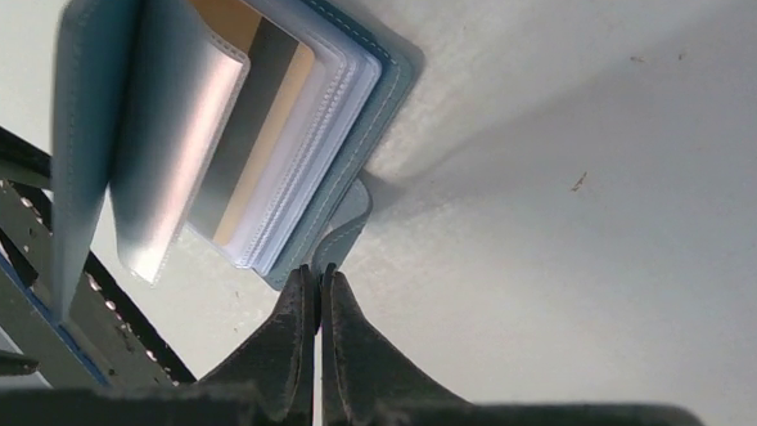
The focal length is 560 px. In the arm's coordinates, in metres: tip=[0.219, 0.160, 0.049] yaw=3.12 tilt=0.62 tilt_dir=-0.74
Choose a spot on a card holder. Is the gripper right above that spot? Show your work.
Card holder: pixel (117, 149)
Spot straight below the gripper: (378, 216)
Offset right in the picture ≈ -0.069 m
Offset up in the picture ≈ 0.024 m
Picture right, in the arm's axes = (cos(yaw), sin(yaw)) = (cos(3.12), sin(3.12)) = (-1.000, 0.022)
Picture up, in the arm's axes = (-sin(yaw), cos(yaw)) = (-0.022, -1.000)
Move = offset right * picture right + offset up * picture up = -0.069 * (-1.000, 0.022) + 0.024 * (-0.022, -1.000) = (0.068, -0.026) m
New position = tip + move = (0.219, 0.160) + (0.068, -0.026) = (0.287, 0.134) m
Distance to move = sqrt(0.068^2 + (-0.026)^2) = 0.073 m
Lined up (within 0.02 m)? 0.073 >= 0.02, so no
